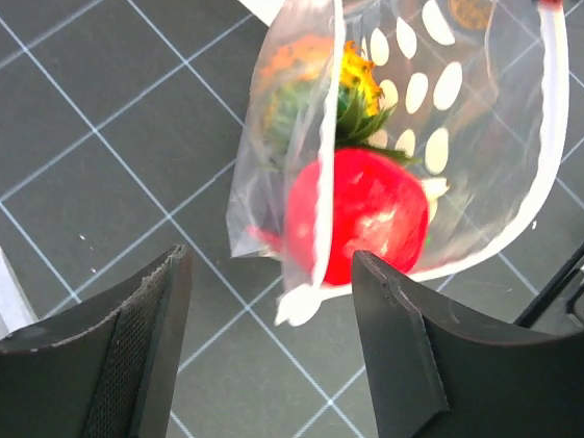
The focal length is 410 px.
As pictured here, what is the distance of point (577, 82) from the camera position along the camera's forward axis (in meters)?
0.443

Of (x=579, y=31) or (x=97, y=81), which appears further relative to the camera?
(x=579, y=31)

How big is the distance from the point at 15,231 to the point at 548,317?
49.2 centimetres

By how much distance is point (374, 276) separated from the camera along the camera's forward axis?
11.9cm

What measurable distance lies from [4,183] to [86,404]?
367 millimetres

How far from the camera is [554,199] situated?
0.415 meters

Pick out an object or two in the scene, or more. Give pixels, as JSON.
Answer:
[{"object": "green crown", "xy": [355, 122]}, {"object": "glossy round red fruit", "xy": [363, 217]}, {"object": "thin white zipper strip", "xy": [561, 113]}]

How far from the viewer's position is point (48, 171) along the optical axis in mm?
360

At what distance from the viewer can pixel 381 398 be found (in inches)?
4.53

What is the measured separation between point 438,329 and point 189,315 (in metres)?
0.308

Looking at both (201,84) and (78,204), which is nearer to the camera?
(78,204)

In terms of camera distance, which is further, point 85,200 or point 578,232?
point 578,232

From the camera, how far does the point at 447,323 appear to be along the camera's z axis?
0.080m

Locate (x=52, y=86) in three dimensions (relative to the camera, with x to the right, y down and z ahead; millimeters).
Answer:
(-226, -125, 373)

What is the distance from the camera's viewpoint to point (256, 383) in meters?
0.351

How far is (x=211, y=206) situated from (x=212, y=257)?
0.046 meters

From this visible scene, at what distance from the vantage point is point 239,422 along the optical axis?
344 millimetres

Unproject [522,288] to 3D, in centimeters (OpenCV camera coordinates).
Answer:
(21.9, 6.7, 39.5)
